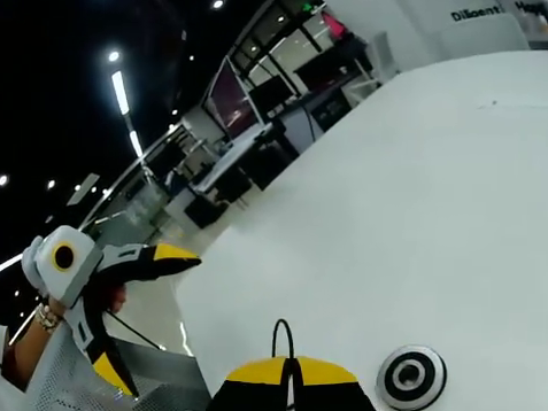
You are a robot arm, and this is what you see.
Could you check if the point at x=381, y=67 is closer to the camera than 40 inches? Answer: no
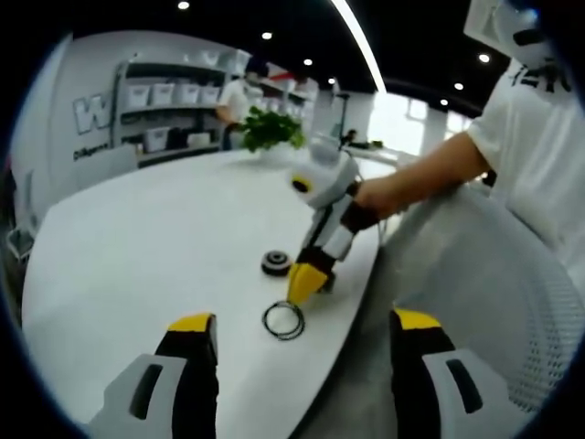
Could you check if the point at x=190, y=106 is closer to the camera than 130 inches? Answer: yes
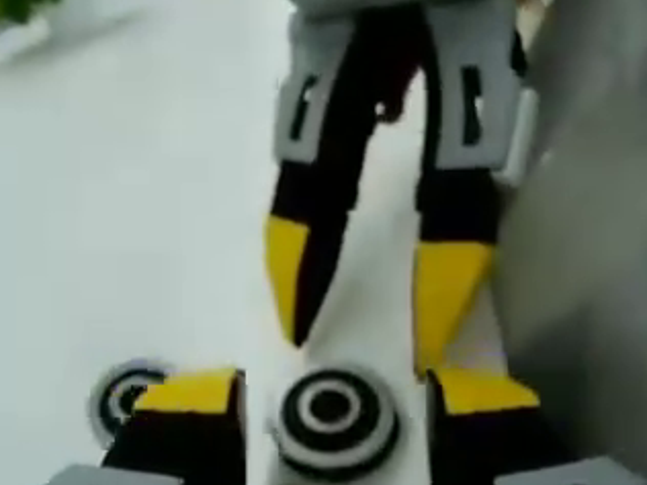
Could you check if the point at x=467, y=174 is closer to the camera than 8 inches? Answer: yes
